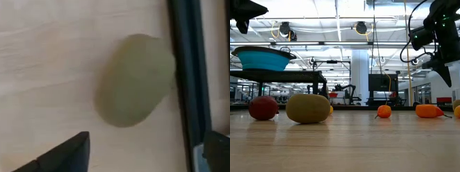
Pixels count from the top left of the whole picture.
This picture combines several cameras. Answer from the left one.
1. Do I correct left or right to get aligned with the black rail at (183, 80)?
right
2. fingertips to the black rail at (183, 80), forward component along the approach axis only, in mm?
102 mm
